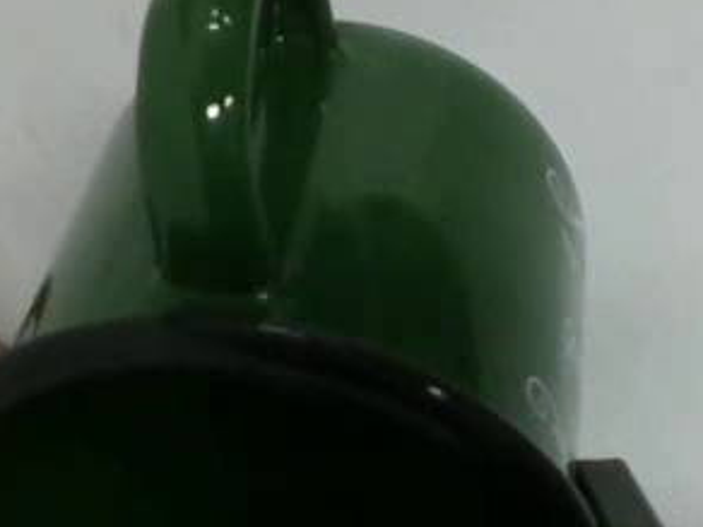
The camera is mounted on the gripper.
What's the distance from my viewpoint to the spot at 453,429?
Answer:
The spot at 453,429 sits 15.6 cm from the camera.
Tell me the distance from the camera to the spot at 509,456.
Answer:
The picture puts the spot at 509,456 at a depth of 16.0 cm.
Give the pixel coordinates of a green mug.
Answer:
328,330
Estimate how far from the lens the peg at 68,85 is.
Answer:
I don't see a peg.
